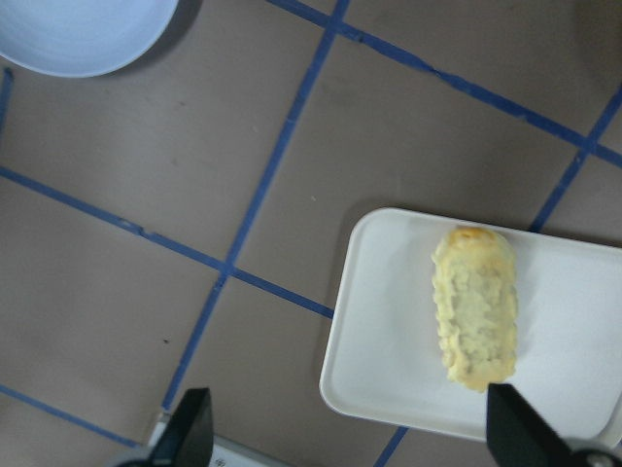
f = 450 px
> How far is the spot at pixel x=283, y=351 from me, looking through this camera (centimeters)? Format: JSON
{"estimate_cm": 45.5}
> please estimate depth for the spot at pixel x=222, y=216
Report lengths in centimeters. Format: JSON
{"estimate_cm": 42.0}
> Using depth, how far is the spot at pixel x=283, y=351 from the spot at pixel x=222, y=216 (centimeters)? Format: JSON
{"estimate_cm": 15.0}
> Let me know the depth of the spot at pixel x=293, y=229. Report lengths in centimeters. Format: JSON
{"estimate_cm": 41.8}
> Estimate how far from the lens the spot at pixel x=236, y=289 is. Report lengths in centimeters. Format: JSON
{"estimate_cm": 43.9}
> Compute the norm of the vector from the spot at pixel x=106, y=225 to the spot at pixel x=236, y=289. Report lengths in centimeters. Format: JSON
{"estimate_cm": 13.8}
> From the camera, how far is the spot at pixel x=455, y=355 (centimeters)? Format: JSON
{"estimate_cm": 40.1}
